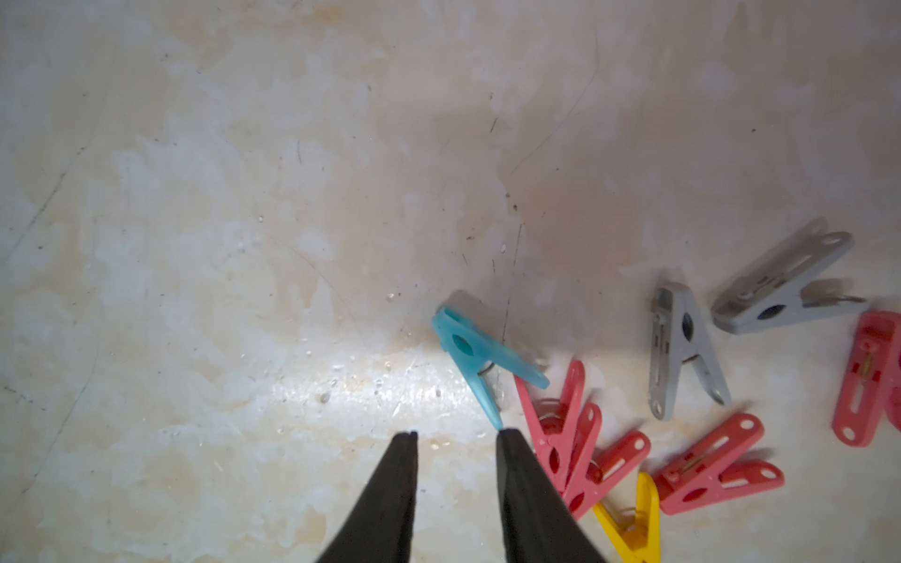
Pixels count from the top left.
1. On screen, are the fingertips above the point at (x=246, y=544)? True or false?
true
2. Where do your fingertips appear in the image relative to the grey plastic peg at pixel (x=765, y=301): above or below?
below
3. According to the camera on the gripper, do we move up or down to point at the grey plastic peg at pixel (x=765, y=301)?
up
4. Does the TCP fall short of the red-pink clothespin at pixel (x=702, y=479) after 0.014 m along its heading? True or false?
true
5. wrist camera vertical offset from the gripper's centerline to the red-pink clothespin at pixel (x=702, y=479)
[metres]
down: 0.051 m
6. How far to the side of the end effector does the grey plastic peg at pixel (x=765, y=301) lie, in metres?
right: 0.125 m
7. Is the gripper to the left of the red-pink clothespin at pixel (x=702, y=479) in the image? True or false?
true
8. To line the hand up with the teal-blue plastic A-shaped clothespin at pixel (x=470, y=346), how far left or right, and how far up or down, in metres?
right: 0.003 m, then up: 0.003 m
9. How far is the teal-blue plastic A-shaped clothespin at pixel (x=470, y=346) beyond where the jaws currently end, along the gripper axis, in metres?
~0.046 m
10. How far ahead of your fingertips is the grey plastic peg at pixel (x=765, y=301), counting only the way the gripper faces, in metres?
~0.052 m
